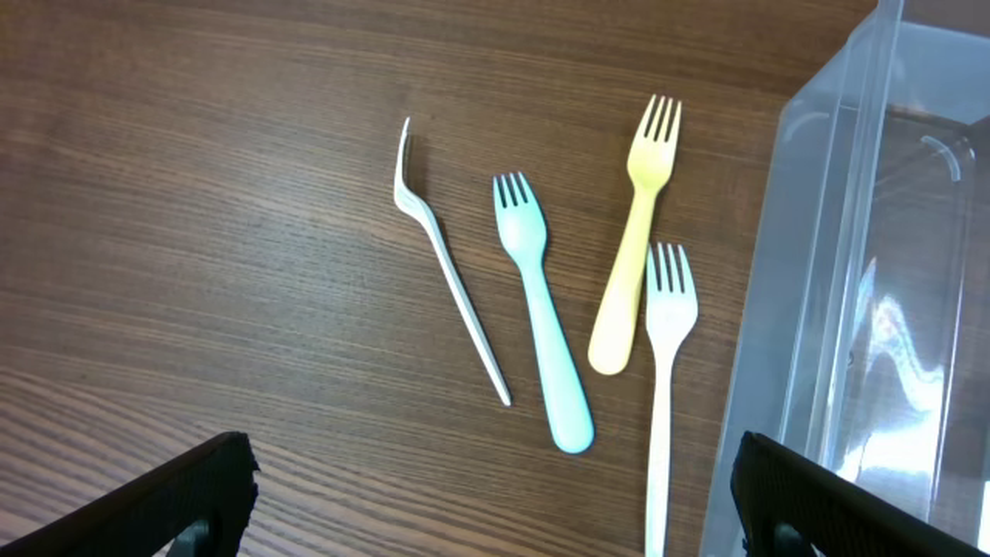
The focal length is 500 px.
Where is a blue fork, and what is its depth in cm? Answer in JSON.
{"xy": [517, 208], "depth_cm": 27.6}
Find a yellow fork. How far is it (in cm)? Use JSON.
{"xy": [655, 144], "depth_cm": 28.7}
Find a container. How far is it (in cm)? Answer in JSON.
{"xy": [860, 373], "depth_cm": 26.9}
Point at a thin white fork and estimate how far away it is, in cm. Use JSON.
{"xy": [672, 299], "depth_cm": 26.5}
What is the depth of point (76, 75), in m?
0.306
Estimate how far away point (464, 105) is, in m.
0.299
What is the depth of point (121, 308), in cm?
28.2
